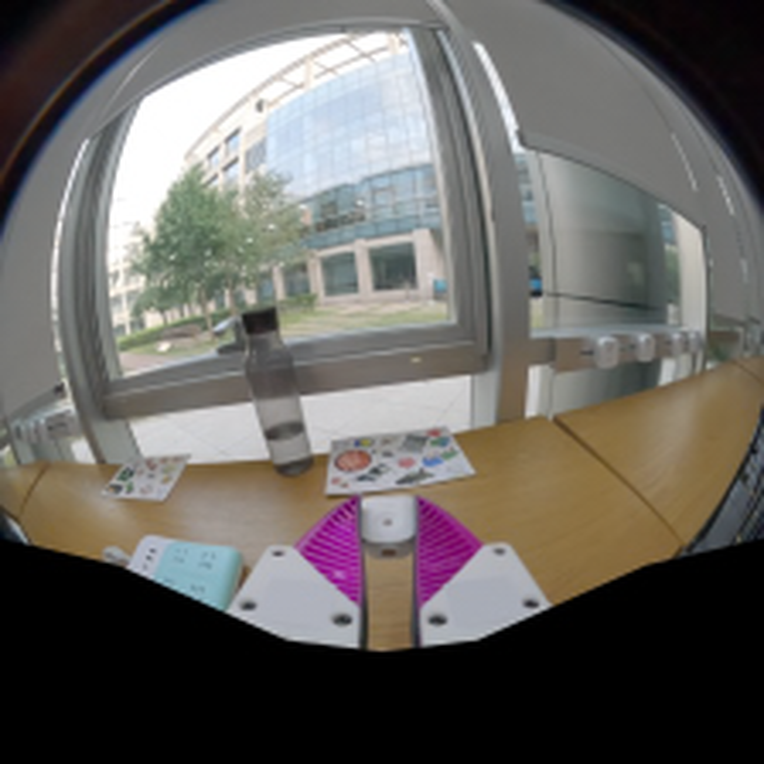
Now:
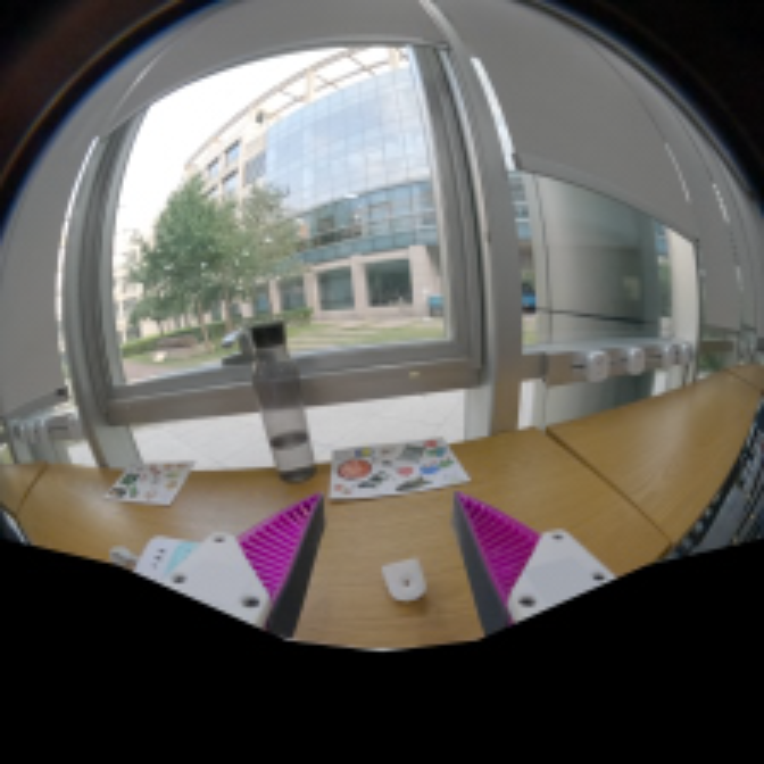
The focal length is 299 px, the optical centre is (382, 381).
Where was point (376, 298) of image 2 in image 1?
[381, 282]
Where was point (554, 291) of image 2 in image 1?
[560, 275]
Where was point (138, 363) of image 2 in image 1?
[141, 354]
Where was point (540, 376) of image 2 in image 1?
[548, 362]
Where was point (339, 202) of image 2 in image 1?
[342, 188]
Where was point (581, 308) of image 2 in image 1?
[588, 293]
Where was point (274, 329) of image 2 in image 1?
[265, 315]
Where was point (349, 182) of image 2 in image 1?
[351, 167]
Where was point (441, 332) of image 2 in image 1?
[445, 316]
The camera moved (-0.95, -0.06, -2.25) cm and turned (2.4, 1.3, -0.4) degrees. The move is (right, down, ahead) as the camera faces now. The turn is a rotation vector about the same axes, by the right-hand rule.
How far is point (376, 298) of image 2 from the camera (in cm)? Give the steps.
In image 1: (381, 282)
Lens distortion: small
Without the rotation = (381, 282) rotated by (-2.4, -1.3, 0.4) degrees = (375, 296)
Shift in y = 296 − 298 = -2 px, too small to triangulate
Estimated depth ≈ 57.6 cm
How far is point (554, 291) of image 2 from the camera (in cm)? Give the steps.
In image 1: (560, 275)
Lens distortion: too large to triangulate
Estimated depth ≈ 130.6 cm
